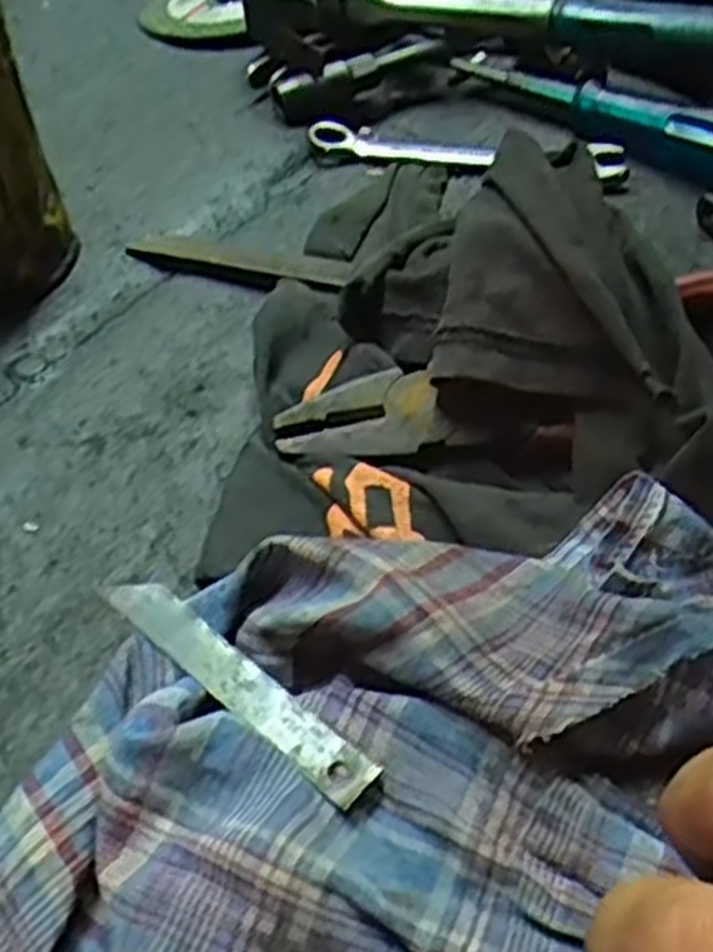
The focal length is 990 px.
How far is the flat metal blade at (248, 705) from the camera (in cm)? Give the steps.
Edge pixels: (110, 585), (361, 796)
Real size ≈ 8.1 cm
Apparent size = √((361 − 110)² + (796 − 585)²) = 328 px
Distance from the camera = focal length × real size / apparent size = 990 × 8.1 / 328 = 24.4 cm
